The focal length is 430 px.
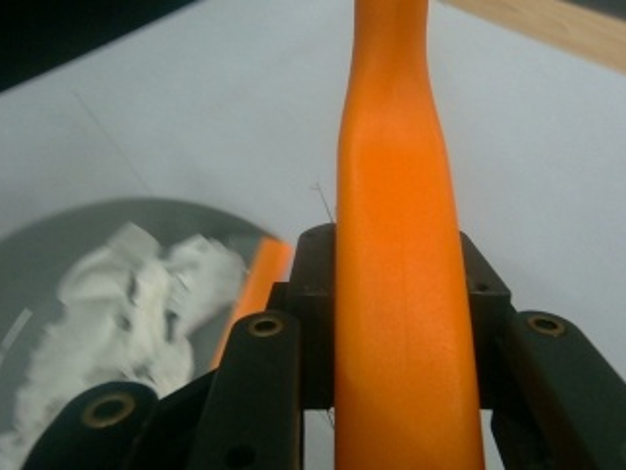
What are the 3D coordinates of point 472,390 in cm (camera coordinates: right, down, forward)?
(2.6, 2.5, 6.7)

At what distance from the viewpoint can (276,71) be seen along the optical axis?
34.4 centimetres

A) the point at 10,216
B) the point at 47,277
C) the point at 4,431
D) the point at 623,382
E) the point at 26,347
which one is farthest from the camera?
the point at 10,216

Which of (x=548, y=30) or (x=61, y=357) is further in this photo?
(x=548, y=30)

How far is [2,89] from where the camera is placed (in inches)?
15.59

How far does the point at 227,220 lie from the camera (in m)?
0.263

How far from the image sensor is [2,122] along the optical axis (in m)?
0.361

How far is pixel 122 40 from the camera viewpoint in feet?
1.349

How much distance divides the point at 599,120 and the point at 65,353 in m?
0.343

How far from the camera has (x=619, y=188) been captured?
0.230 m

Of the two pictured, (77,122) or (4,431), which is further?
(77,122)

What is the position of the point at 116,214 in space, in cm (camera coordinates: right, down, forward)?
(-12.5, -1.3, 28.1)

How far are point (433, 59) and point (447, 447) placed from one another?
0.317 meters

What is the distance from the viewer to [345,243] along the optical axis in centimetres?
8.1

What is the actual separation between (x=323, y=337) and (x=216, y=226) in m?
0.194

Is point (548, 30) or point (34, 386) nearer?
point (34, 386)

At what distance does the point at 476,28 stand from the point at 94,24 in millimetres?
355

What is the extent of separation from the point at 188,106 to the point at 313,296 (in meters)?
0.296

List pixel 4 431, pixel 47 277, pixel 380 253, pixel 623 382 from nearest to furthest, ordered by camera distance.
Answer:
pixel 623 382
pixel 380 253
pixel 4 431
pixel 47 277

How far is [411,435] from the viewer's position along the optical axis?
63mm

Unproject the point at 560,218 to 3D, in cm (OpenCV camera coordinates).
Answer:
(13.7, -0.9, 22.5)

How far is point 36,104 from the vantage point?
1.210 feet

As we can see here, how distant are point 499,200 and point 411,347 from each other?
19.6 centimetres
